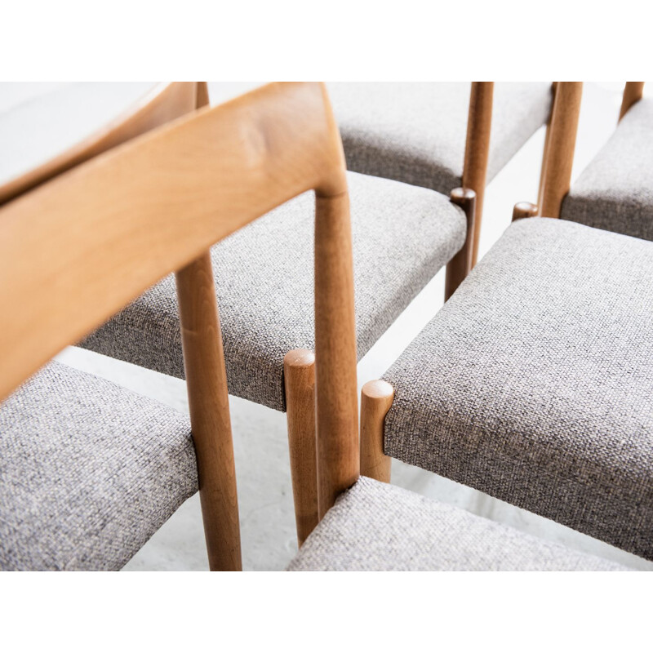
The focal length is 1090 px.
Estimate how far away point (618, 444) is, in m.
1.037
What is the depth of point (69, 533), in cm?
96.2
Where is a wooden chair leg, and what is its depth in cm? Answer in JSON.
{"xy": [210, 413], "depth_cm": 105.1}
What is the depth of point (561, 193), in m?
1.487
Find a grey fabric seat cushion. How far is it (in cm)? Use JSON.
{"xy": [288, 290], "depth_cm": 123.0}
